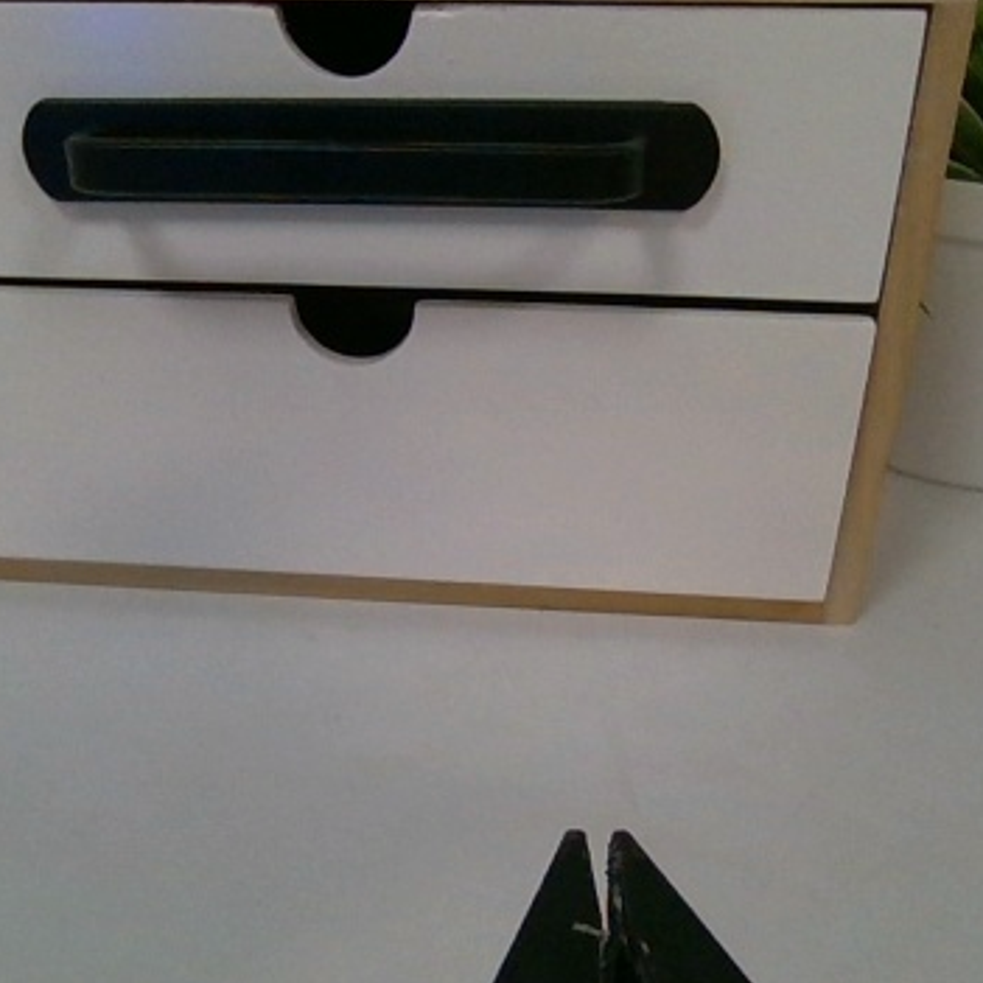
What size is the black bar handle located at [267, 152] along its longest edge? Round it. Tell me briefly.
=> Looks like 20 centimeters.
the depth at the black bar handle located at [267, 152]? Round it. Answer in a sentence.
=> That's 30 centimeters.
